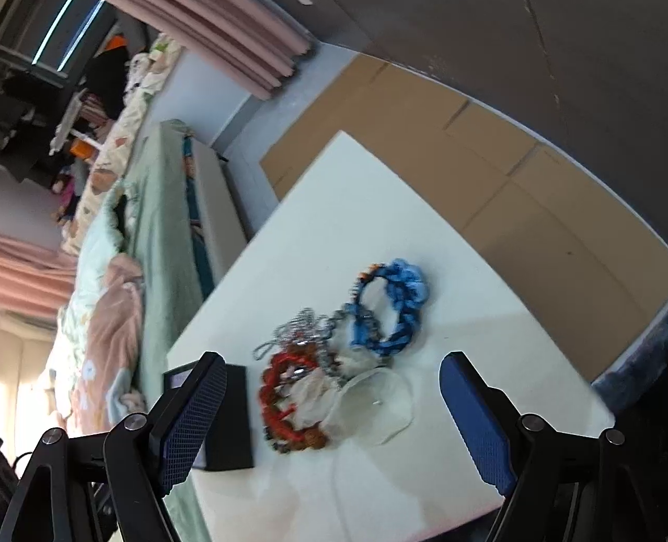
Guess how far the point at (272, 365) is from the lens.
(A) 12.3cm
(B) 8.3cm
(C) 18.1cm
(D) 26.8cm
D
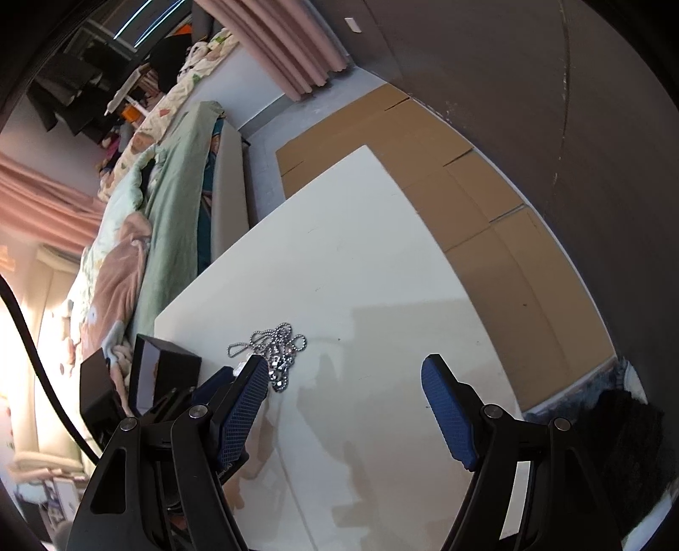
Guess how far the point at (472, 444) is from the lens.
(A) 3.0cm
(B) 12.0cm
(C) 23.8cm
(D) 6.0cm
D
